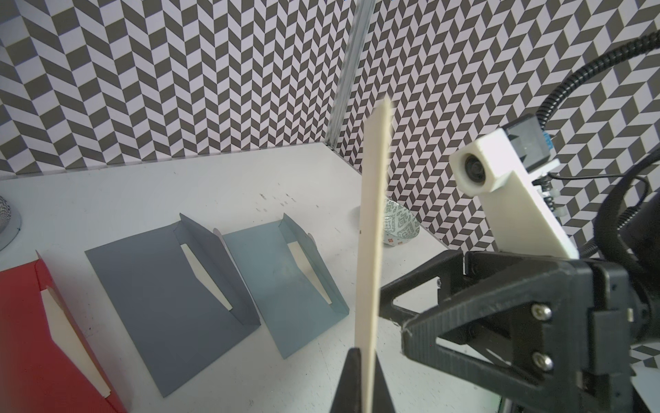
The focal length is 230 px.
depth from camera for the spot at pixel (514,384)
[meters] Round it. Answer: About 0.11 meters
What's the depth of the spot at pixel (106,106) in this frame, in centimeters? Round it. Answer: About 39 centimeters
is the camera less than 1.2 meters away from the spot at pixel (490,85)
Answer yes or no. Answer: Yes
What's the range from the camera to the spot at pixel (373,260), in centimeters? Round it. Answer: About 8 centimeters
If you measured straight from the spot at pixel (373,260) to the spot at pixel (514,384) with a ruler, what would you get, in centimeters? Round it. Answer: About 9 centimeters
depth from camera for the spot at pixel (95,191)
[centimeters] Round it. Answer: About 37 centimeters
